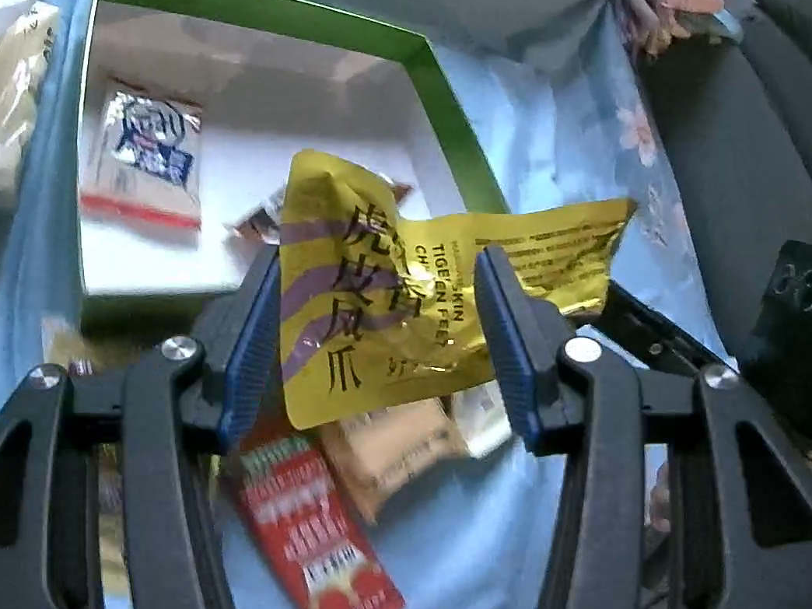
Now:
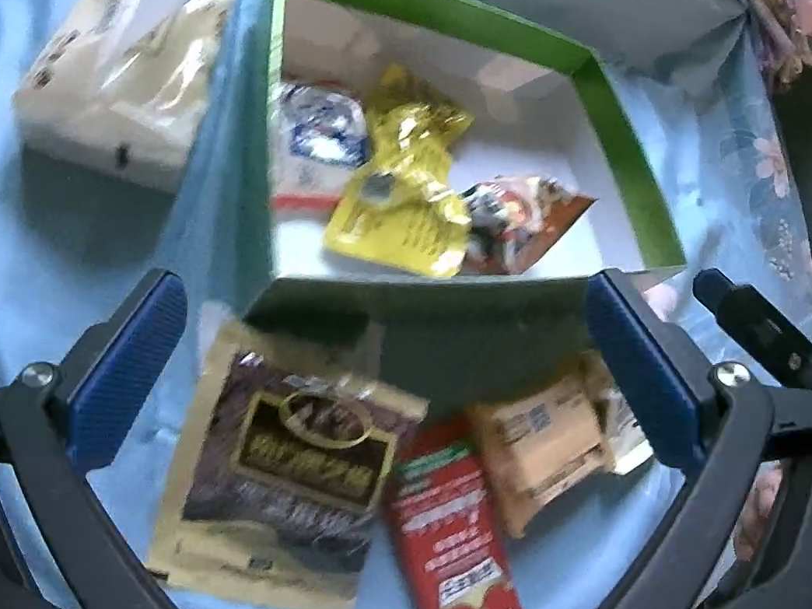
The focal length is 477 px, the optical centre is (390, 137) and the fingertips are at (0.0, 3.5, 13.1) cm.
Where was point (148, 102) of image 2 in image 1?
out of view
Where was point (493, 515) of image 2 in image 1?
[344, 502]
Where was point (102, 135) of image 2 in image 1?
out of view
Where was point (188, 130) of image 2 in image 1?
[13, 153]
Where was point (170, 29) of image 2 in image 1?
out of view
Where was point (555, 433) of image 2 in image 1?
[393, 421]
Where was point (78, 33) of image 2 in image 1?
out of view
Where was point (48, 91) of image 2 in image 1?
out of view
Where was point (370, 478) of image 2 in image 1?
[201, 474]
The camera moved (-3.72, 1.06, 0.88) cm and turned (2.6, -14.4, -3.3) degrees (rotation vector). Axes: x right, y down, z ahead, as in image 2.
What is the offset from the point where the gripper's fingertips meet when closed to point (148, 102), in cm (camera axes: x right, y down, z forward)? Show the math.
In image 1: out of view, so can't triangulate
Depth by eye: about 18.5 cm
Right of the camera: about -10.3 cm
Down from the camera: about -1.5 cm
From the fingertips = (right, down, depth) - fingertips = (-10.3, -1.5, 18.5) - (0.0, 3.5, 13.1) = (-10.3, -5.0, 5.4) cm
Between the fingers? no
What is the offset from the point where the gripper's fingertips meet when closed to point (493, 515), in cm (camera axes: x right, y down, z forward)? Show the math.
In image 1: (344, 502)
Lens distortion: too large to triangulate
Depth by eye: about 17.4 cm
Right of the camera: about 5.0 cm
Down from the camera: about 18.4 cm
From the fingertips = (right, down, depth) - fingertips = (5.0, 18.4, 17.4) - (0.0, 3.5, 13.1) = (5.0, 14.9, 4.3) cm
Between the fingers? no
